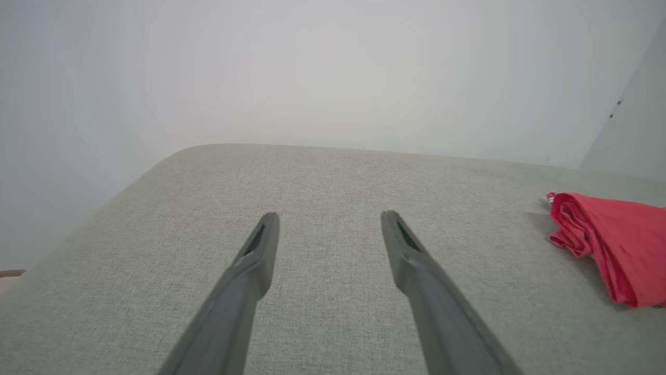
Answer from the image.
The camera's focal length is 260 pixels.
[request] Tell me the distance between the spot at column 95, row 256 and the garment at column 614, row 240. (in cm)
[reply] About 53.2 centimeters
[request] Depth of the garment at column 614, row 240 from the viewer? (in cm)
[reply] About 24.1 centimeters
[request] Say which is more distant from the camera: the spot at column 335, row 342 or the spot at column 110, row 186.
[reply] The spot at column 110, row 186
[request] I need the actual distance from the spot at column 431, row 171 to the spot at column 110, row 186, not the on-screen one. (in cm)
[reply] About 90.5 centimeters
[request] Camera-wise, the spot at column 261, row 344 or the spot at column 431, row 171, which is closer?
[reply] The spot at column 261, row 344
